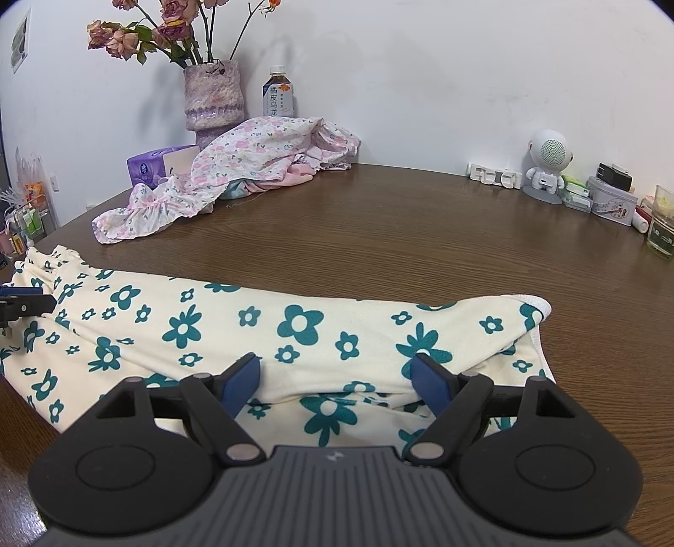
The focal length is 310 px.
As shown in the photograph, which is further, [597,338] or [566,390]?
[597,338]

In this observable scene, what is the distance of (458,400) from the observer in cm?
7.7

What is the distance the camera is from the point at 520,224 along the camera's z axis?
1.194 ft

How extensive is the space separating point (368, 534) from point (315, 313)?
0.512 ft

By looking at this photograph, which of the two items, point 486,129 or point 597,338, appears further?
point 486,129

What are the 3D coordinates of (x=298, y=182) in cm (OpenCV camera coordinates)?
(-6.1, -16.2, 47.6)

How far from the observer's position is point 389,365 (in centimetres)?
16.2

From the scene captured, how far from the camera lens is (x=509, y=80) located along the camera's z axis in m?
0.43

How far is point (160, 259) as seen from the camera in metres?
0.29

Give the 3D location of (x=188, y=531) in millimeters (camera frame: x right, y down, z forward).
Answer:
(-23, 38, 33)

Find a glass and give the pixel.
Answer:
[661,223]

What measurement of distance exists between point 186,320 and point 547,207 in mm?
535

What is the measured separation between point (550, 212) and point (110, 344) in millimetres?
575

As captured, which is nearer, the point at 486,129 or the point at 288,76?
the point at 486,129

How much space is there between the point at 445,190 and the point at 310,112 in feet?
1.11

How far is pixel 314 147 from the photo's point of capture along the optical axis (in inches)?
21.26

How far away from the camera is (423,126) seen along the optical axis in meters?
0.54

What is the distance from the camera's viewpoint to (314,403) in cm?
14.3
